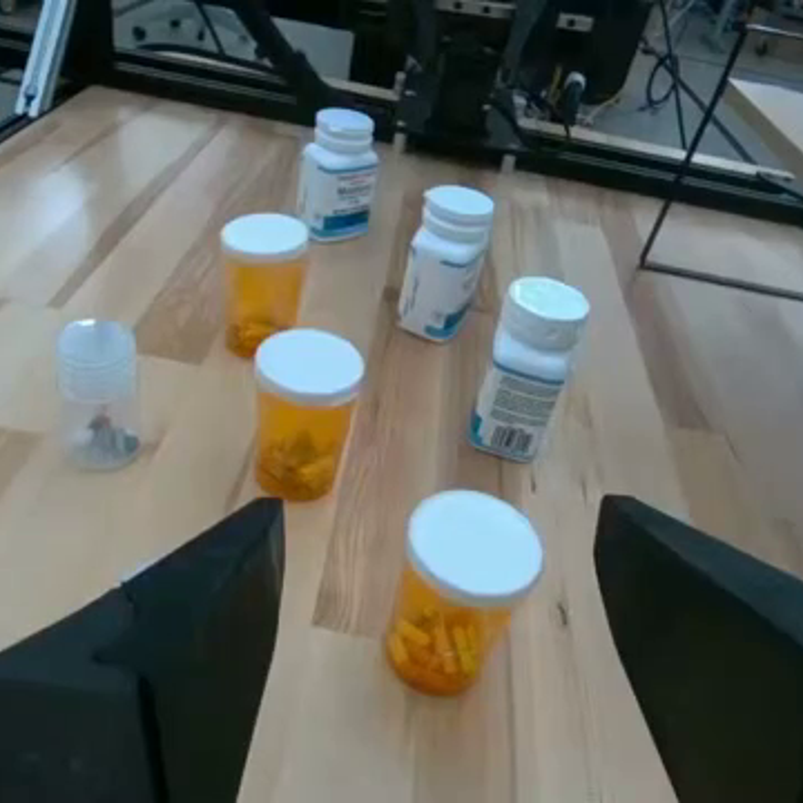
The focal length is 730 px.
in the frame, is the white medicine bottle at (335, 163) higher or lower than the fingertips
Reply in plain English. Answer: In the frame, the white medicine bottle at (335, 163) appears higher than the fingertips.
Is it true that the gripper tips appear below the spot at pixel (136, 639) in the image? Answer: No.
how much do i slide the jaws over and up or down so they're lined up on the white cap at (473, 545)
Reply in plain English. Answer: To aim the arm at the white cap at (473, 545), jog it 2.0 cm right and 6.9 cm down.
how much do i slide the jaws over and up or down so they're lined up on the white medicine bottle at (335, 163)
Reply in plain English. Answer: To aim the arm at the white medicine bottle at (335, 163), jog it 4.1 cm left and 3.7 cm up.
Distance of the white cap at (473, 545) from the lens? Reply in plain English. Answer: The white cap at (473, 545) has a depth from the camera of 23.7 cm.
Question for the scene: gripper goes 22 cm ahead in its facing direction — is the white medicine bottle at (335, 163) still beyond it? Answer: Yes
